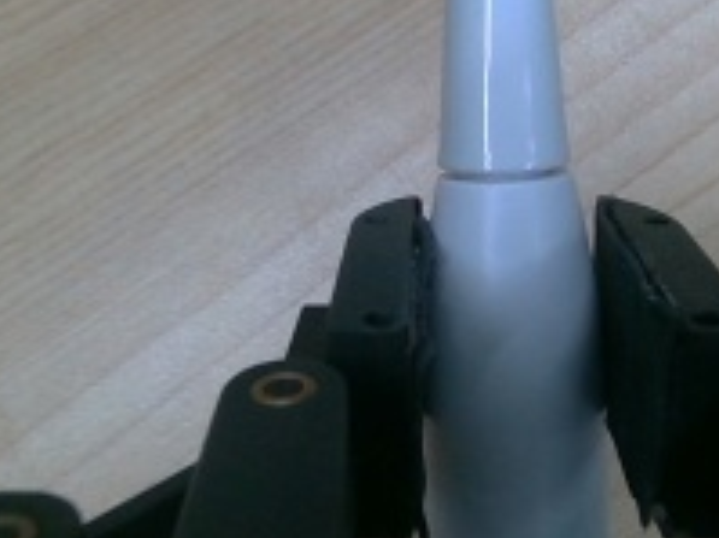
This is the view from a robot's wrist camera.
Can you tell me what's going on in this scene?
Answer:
A black gripper has its two jaws on either side of a smooth, pale grey-blue object that narrows toward the top and has a seam partway along it. Behind it is a light surface with a wood-grain pattern. Part of the gripper's linkage, with a brass-coloured ring on it, shows at the lower left.
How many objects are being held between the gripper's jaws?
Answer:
Just one
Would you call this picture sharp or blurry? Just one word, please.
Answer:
Blurry
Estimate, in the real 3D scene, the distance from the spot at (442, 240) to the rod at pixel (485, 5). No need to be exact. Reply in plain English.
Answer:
Measured point to point, the spot at (442, 240) and the rod at pixel (485, 5) are 27 millimeters apart.
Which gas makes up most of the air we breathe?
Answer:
Nitrogen
